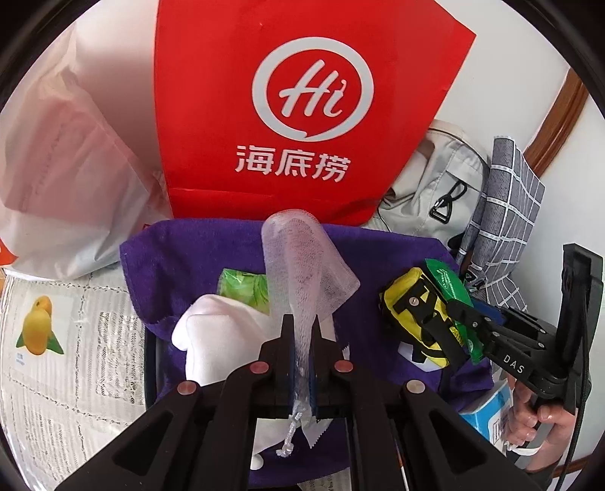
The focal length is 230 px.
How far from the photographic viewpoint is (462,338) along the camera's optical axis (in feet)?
0.557

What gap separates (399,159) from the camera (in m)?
0.190

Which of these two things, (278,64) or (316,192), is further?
(316,192)

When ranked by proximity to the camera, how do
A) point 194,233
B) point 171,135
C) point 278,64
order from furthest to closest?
point 194,233, point 171,135, point 278,64

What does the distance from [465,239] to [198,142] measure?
328mm

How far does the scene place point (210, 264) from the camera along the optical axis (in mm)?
192

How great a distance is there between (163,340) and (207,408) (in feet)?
0.334

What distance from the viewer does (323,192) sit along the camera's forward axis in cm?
21.3

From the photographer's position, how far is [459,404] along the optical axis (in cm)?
15.8

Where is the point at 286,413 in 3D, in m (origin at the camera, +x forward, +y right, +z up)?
(0.065, -0.004, -0.050)

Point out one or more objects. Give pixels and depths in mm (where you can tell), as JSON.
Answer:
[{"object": "white cloth", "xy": [216, 332], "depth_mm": 116}, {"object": "red paper bag", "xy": [287, 98], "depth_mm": 129}, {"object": "green-wrapped packet", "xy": [242, 283], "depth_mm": 174}, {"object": "white mesh pouch", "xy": [299, 272]}, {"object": "purple towel", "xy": [182, 261], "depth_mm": 178}]

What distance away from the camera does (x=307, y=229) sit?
161 millimetres

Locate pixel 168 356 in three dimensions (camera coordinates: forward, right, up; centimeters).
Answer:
(13.7, -9.3, -6.7)

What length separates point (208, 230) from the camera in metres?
0.188

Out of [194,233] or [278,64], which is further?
[194,233]

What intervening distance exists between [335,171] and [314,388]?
0.572ft

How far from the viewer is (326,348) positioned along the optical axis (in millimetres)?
91

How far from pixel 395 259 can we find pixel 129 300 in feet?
0.939
